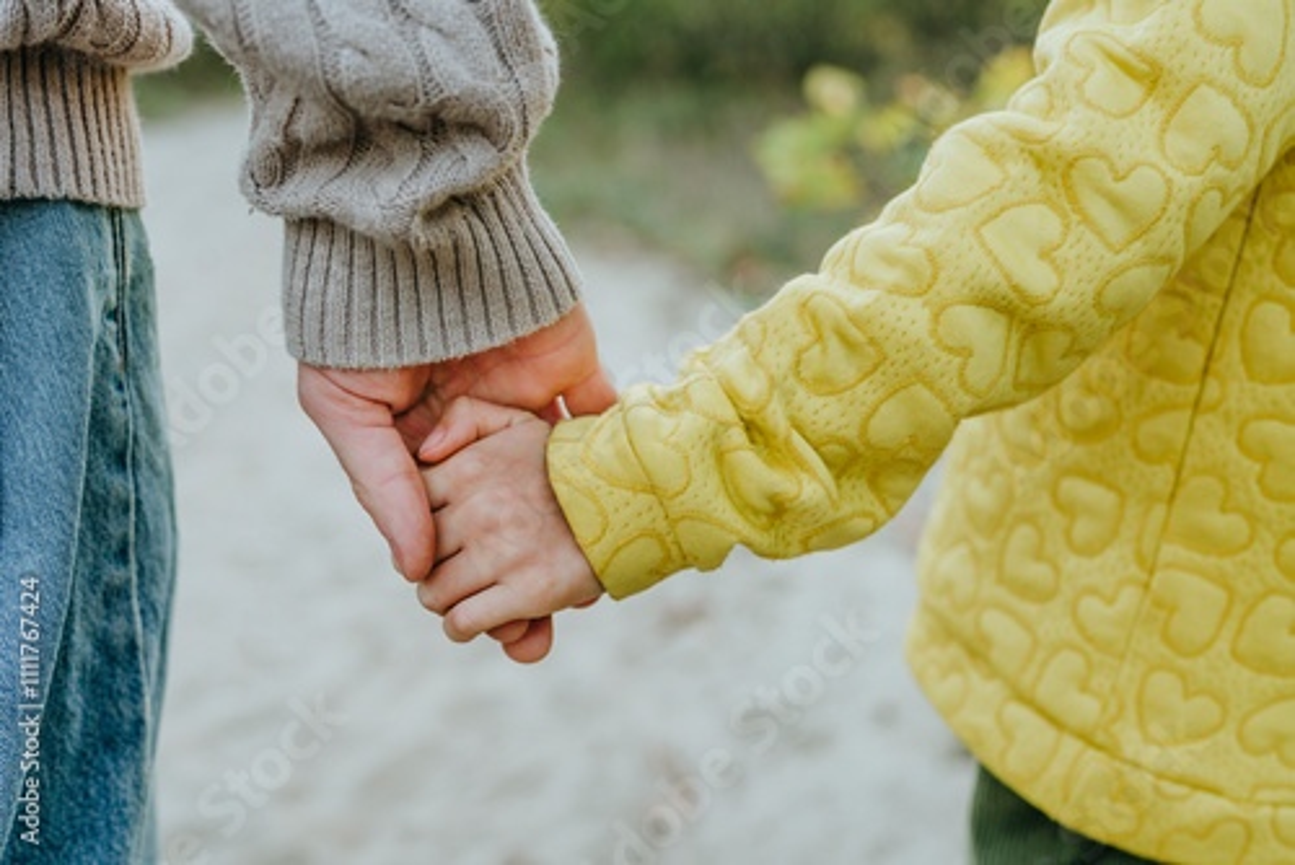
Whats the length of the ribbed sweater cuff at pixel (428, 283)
Around 9.0 cm long.
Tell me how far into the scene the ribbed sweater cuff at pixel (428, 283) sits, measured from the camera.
Its depth is about 61.9 cm.
